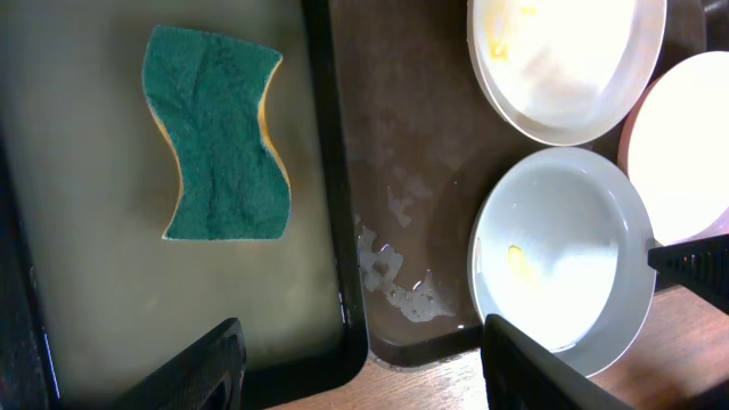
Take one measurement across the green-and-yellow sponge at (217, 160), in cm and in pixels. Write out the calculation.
Physical size ≈ 11.3 cm
Endpoints: (209, 33), (223, 239)
Size in the image = √((223 - 209)² + (239 - 33)²) = 206 px
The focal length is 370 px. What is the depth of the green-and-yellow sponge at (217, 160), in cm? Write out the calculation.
Depth = focal length · physical size / size in the image = 370 · 11.3 / 206 = 20.3 cm
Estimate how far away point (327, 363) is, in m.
0.25
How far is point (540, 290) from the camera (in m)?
0.31
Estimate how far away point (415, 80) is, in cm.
27.3
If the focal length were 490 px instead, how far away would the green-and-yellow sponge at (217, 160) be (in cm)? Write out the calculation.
Depth = focal length · physical size / size in the image = 490 · 11.3 / 206 = 26.9 cm
